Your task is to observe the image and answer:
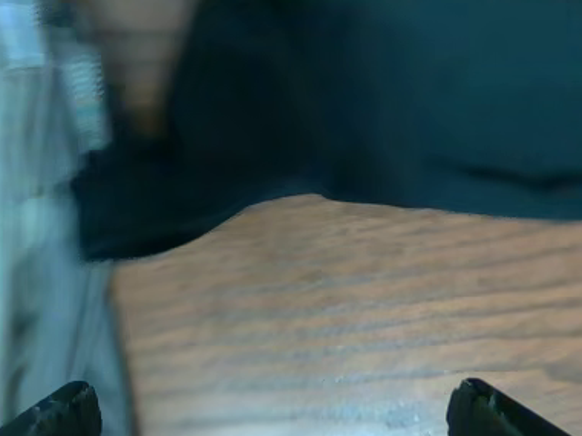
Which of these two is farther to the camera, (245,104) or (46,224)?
(245,104)

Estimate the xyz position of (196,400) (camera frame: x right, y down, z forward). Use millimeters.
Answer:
(-44, 86, 230)

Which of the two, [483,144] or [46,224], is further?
[483,144]

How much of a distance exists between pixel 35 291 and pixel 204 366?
84 mm

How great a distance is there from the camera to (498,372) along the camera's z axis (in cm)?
23.5

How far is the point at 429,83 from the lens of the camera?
24.6cm

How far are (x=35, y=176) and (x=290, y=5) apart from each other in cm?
14.6

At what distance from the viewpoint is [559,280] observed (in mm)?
239

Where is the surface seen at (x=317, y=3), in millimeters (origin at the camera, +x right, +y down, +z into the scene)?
(13, -106, 248)

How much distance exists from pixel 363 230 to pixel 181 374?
110 millimetres

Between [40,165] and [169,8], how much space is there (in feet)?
0.37

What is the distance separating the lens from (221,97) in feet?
0.80

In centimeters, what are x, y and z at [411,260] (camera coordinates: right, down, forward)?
(5.7, 2.1, 23.8)

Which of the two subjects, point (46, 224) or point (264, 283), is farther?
point (264, 283)

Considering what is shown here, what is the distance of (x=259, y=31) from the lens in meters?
0.25

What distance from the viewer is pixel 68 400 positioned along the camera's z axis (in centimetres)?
8.4

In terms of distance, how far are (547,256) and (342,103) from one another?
0.12 meters

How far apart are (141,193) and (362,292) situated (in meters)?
0.11

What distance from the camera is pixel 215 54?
9.64 inches

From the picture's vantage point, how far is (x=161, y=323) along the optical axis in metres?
0.23

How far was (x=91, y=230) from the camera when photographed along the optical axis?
0.695 ft
